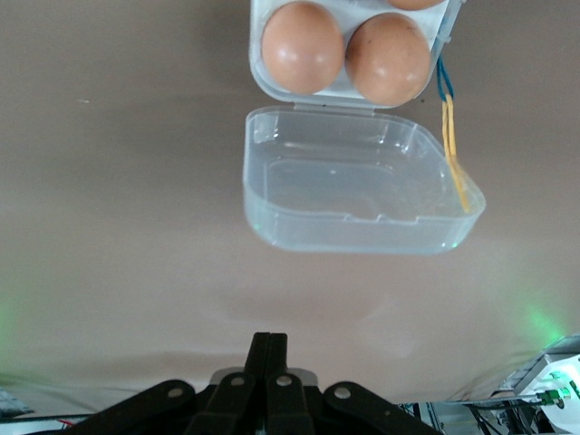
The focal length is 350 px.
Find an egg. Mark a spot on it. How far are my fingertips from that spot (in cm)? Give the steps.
Where the fingertips would meet: at (270, 354), depth ≈ 16.4 cm
Egg: at (303, 44), depth ≈ 17.2 cm
Forward = object depth - fingertip depth = 17.2 - 16.4 = 0.8 cm
Right of the fingertips ≈ 1.5 cm
Down from the fingertips ≈ -14.9 cm
Distance = √(forward² + right² + down²) = √(0.8² + 1.5² + (-14.9)²) = 15.0 cm
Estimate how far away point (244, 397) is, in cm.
10.9
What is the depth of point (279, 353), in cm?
13.9
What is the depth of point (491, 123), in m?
0.264
